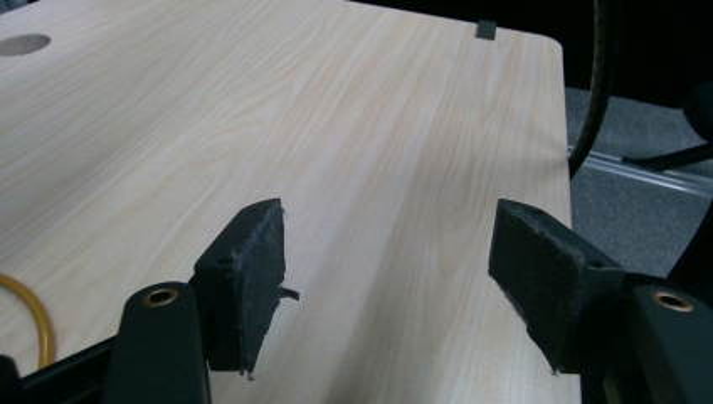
Comparing how far the spot at (565,160) and the spot at (295,376) are from the camera, the farther is the spot at (565,160).
The depth of the spot at (205,280) is 70 mm.
Of the spot at (350,354) and the spot at (533,42), the one nearer the lens is the spot at (350,354).
Measured in 3D, the distance from the spot at (266,278) to the spot at (295,376) is 102 mm.
The photo places the spot at (182,135) at a depth of 277 mm.
The distance of the spot at (533,42) from the spot at (182,135) is about 377 mm.
